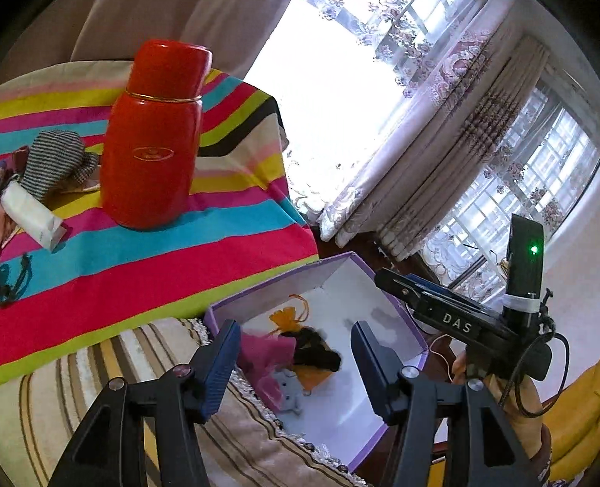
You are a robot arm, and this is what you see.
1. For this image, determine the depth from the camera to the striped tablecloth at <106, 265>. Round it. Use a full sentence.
The scene depth at the striped tablecloth at <106, 265> is 20cm.
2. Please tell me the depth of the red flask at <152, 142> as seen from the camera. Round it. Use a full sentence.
From the viewpoint of this photo, the red flask at <152, 142> is 19cm away.
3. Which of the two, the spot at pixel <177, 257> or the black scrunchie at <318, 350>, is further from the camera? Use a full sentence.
From the camera's viewpoint, the farther of the spot at pixel <177, 257> and the black scrunchie at <318, 350> is the black scrunchie at <318, 350>.
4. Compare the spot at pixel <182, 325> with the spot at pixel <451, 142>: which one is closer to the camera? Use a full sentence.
Looking at the spot at pixel <182, 325> and the spot at pixel <451, 142>, the camera sits closer to the spot at pixel <182, 325>.
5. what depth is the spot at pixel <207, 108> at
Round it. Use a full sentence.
From the lens, the spot at pixel <207, 108> is about 50cm away.
